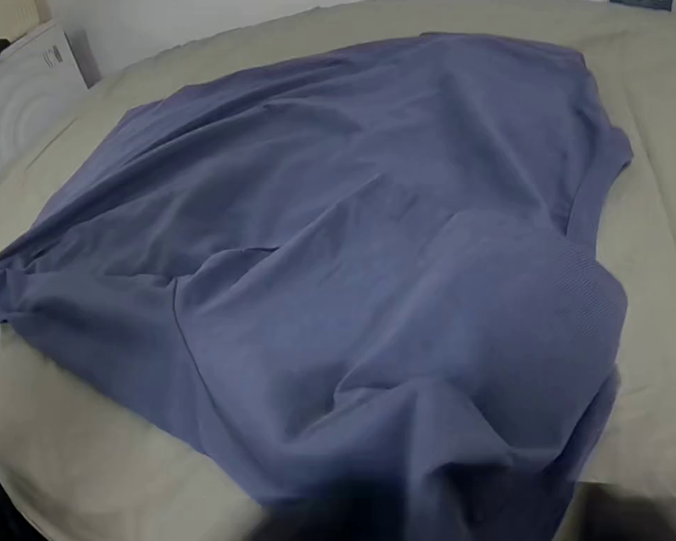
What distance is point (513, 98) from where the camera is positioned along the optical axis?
27.7cm

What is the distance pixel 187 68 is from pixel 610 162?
808mm

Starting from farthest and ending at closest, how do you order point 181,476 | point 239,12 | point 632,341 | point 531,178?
1. point 239,12
2. point 531,178
3. point 181,476
4. point 632,341

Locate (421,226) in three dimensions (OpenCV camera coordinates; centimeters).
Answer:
(4.5, -2.4, 21.5)

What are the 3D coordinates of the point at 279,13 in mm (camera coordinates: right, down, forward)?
(-231, -775, 1083)

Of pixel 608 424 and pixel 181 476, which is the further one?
pixel 181 476

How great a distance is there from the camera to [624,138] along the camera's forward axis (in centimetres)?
22.9

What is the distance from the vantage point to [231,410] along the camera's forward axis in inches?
6.61

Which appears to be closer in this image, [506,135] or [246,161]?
[506,135]

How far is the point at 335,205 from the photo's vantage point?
23.1 cm

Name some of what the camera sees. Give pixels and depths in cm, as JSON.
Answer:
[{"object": "shirt", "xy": [335, 255], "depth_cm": 21.8}]

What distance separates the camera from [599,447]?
0.12m

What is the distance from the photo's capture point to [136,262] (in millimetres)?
275

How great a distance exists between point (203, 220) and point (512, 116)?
0.23 metres

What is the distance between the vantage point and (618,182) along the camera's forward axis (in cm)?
20.9

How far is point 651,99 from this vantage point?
271 mm

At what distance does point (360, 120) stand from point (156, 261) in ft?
0.61

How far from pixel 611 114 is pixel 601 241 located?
168 millimetres
